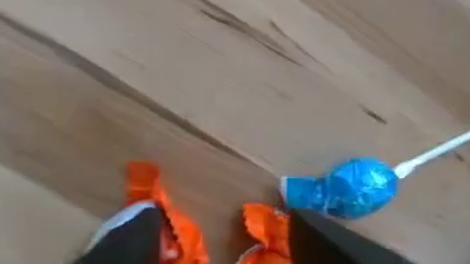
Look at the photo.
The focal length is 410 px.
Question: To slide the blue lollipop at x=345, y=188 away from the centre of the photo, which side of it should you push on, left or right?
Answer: Left

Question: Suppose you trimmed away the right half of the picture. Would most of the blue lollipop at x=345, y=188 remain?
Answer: No

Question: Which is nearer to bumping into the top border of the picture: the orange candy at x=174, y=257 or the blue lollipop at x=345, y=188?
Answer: The blue lollipop

